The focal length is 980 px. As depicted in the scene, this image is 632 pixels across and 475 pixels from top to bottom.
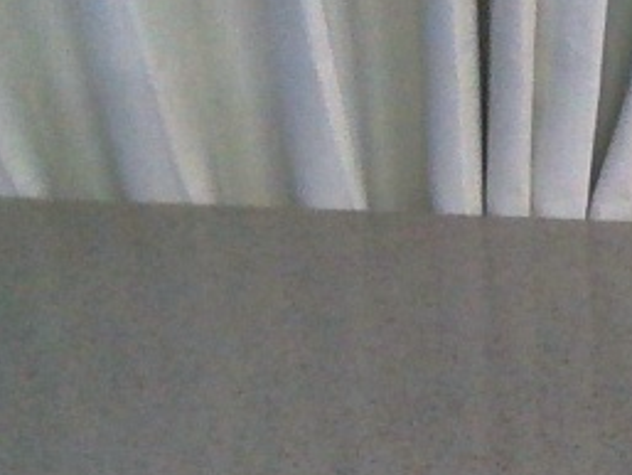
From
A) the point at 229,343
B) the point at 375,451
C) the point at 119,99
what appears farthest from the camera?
the point at 119,99

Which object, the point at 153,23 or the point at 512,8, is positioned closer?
the point at 512,8

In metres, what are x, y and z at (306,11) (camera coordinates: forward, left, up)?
(0.656, 0.004, 0.144)

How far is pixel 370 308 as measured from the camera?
1.965 feet

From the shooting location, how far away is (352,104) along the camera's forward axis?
0.708m

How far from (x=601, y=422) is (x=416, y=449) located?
0.094 m

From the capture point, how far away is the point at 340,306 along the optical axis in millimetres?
606

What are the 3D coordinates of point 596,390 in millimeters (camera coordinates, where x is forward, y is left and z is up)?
(495, -146, -79)

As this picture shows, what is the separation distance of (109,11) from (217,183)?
0.146m

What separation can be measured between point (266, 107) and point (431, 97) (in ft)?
0.419

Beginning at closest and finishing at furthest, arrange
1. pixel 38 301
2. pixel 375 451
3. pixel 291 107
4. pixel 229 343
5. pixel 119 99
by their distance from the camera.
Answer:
pixel 375 451 → pixel 229 343 → pixel 38 301 → pixel 291 107 → pixel 119 99

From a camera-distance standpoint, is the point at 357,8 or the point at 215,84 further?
the point at 215,84

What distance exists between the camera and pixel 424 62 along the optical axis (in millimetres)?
675

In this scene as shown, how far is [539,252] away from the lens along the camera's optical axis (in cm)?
64.0

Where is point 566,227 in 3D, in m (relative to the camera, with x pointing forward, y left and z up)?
(0.669, -0.174, 0.008)

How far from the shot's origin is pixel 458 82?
0.654 meters

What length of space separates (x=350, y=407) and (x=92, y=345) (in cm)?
17.3

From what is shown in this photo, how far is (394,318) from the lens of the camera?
1.923ft

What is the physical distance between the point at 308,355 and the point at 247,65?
0.253 m

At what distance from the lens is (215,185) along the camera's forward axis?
0.787 meters

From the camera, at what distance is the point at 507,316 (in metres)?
0.573

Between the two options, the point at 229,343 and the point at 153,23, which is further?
the point at 153,23

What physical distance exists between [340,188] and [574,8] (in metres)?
0.222
